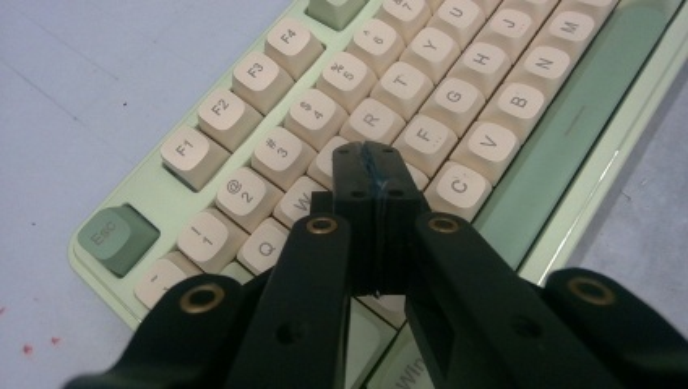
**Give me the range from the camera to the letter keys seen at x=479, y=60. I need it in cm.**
About 12.7 cm.

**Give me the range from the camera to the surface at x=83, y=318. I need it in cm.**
About 14.5 cm.

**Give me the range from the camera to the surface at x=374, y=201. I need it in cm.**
About 8.4 cm.

